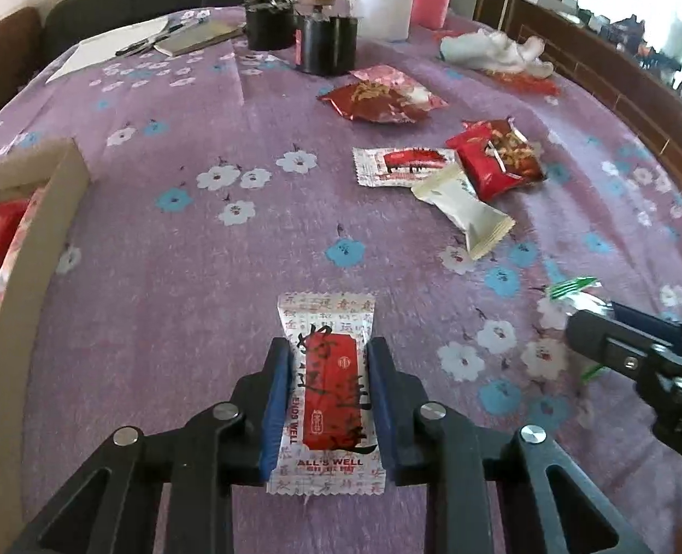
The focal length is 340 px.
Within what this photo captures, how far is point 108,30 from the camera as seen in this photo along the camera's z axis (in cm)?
84.7

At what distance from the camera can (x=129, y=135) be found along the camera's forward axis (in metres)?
0.205

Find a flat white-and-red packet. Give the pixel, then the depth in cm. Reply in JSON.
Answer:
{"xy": [401, 167], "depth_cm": 18.9}

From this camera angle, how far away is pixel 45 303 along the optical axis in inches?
4.96

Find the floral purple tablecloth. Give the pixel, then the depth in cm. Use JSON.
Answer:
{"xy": [190, 284], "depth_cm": 14.4}

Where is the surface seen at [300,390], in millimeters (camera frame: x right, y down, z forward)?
(-13, 36, 104)

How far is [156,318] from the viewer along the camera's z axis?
133 mm

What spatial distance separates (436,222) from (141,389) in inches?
6.55

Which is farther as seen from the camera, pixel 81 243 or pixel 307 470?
pixel 81 243

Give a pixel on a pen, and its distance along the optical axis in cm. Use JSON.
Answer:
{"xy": [147, 40], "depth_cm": 33.5}

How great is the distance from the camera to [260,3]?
299 mm

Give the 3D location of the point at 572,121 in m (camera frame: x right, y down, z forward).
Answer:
(0.270, -0.174, 0.289)

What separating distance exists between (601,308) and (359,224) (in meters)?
0.138

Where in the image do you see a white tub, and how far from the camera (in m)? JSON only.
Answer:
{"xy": [382, 5], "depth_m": 0.313}

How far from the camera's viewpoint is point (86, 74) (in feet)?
0.970

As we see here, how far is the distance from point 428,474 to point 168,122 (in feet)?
0.887

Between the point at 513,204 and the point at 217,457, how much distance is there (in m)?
0.208

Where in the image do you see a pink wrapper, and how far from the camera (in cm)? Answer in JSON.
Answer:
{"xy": [387, 76], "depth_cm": 25.5}

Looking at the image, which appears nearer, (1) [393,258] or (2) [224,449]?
(2) [224,449]

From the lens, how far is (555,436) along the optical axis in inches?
4.51

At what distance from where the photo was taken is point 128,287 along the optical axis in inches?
5.48

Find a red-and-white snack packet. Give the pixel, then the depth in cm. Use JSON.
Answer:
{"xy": [330, 388], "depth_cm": 10.4}

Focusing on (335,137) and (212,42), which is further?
(212,42)
